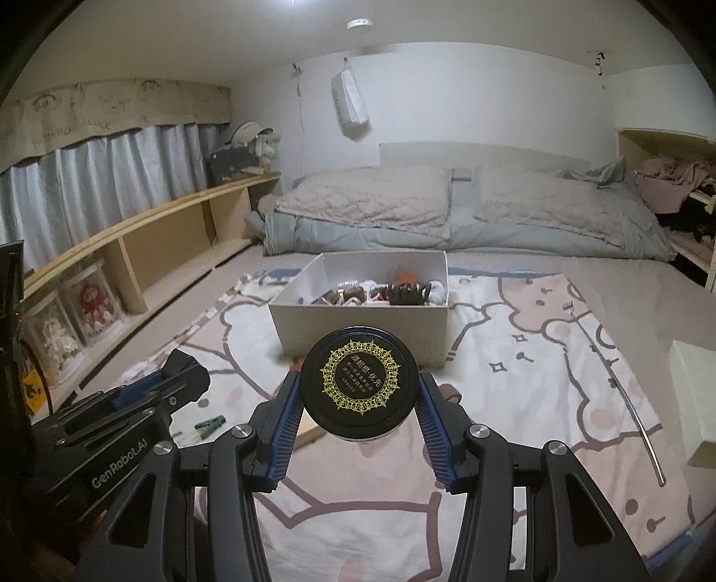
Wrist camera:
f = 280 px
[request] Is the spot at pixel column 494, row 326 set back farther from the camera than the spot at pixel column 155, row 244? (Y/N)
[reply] N
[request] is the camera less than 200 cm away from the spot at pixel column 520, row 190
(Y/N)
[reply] Y
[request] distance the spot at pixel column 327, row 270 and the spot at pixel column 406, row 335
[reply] approximately 33.7 cm
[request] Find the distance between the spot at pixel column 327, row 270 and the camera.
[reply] approximately 68.7 cm
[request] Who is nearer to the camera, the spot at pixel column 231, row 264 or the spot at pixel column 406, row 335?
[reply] the spot at pixel column 406, row 335
